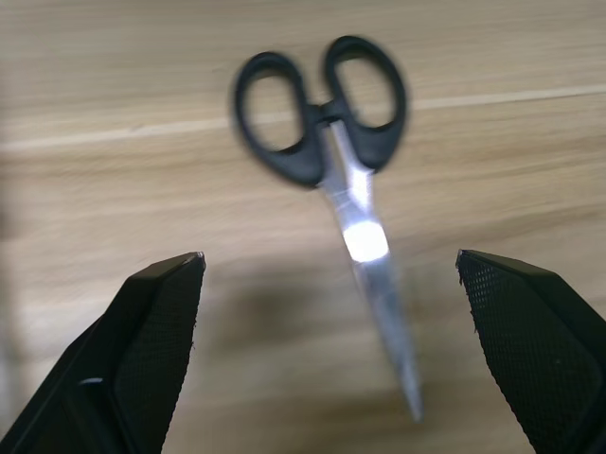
The distance from the camera to the small scissors seen at x=327, y=161 comes out to 143 mm.
The camera sees the surface at x=184, y=319 at a depth of 86 mm.
Comparing the surface at x=548, y=292 and the surface at x=221, y=168, the smaller distance from the camera belongs to the surface at x=548, y=292.
The camera is separated from the surface at x=474, y=105 by 152 mm.
